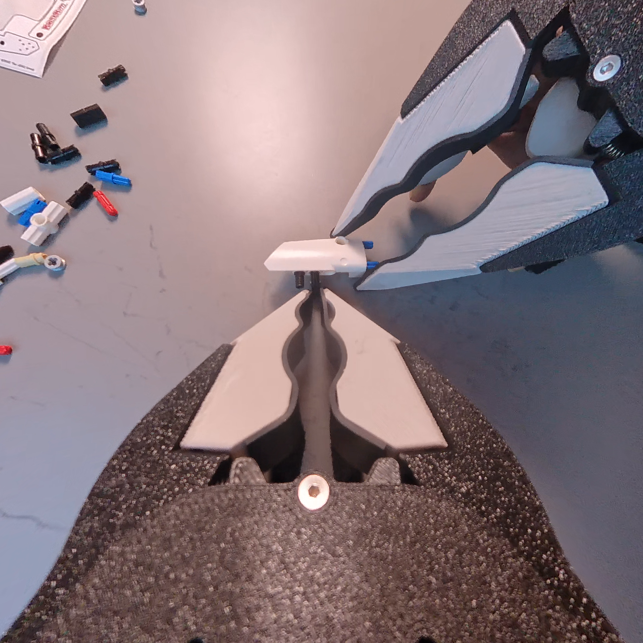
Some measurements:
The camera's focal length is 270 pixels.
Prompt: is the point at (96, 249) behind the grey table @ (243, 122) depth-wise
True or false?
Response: false

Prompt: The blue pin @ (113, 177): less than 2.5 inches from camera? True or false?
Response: false

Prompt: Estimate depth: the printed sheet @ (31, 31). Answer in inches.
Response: 6.4

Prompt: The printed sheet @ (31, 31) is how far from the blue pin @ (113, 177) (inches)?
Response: 4.4

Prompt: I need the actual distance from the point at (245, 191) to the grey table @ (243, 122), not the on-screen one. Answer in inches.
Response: 2.0

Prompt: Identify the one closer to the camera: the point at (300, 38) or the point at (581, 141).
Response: point at (581, 141)

